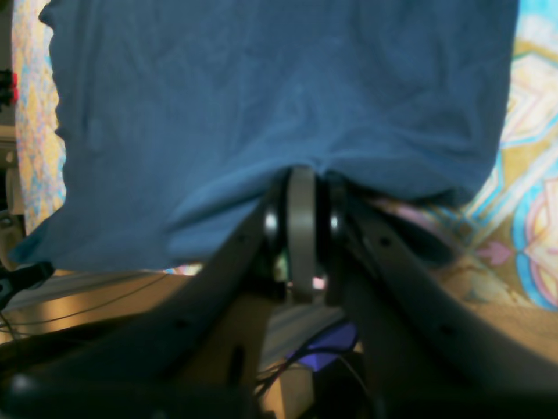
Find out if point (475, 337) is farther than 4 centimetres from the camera Yes.
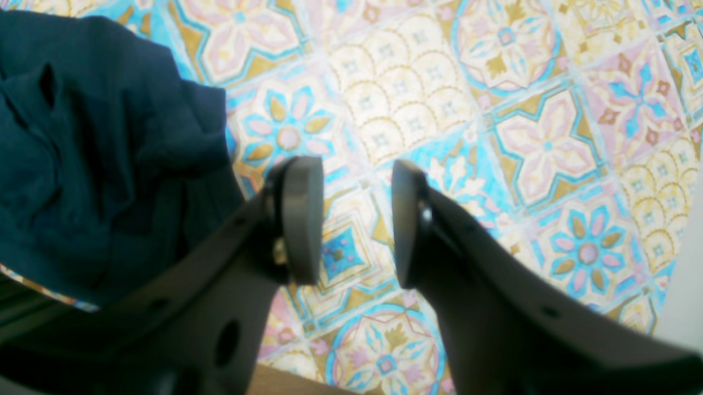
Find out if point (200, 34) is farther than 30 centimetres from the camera No.
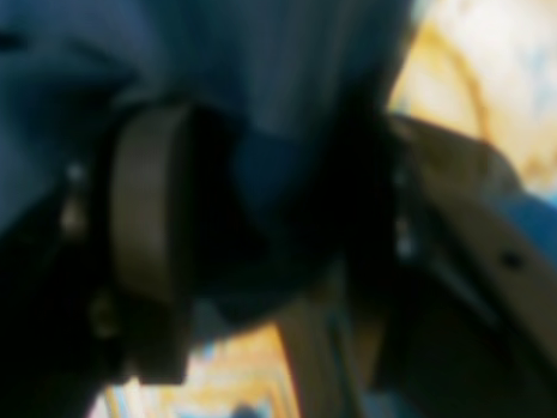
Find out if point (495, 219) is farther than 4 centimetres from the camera Yes.
